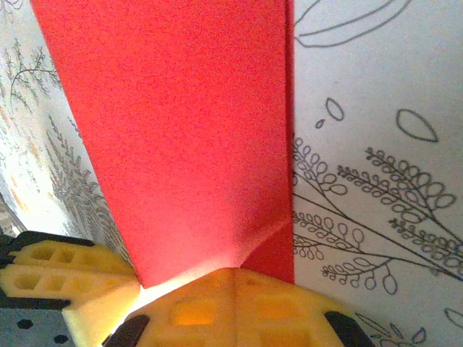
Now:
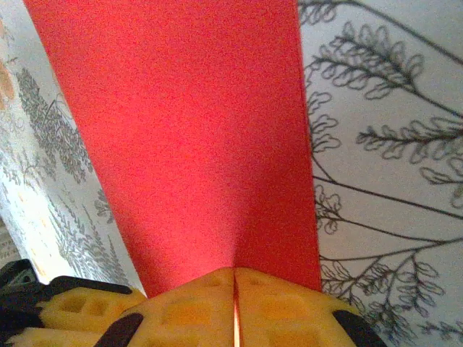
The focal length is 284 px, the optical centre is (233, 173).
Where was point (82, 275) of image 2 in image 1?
[85, 225]
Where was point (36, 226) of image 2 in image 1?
[23, 154]
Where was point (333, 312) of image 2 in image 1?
on the gripper
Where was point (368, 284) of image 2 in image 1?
moved
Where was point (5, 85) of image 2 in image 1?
out of view
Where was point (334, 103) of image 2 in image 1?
moved
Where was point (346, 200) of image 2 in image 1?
moved
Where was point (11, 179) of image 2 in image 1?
out of view
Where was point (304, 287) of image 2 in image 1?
on the gripper
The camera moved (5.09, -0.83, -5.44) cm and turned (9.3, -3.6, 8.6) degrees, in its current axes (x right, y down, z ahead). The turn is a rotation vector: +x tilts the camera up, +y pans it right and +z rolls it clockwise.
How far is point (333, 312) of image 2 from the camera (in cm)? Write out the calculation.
In image 1: it moves with the camera, so can't triangulate
Depth ≈ 6.2 cm
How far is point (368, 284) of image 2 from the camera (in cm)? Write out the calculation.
In image 1: it moved, so can't triangulate
Depth ≈ 6.2 cm
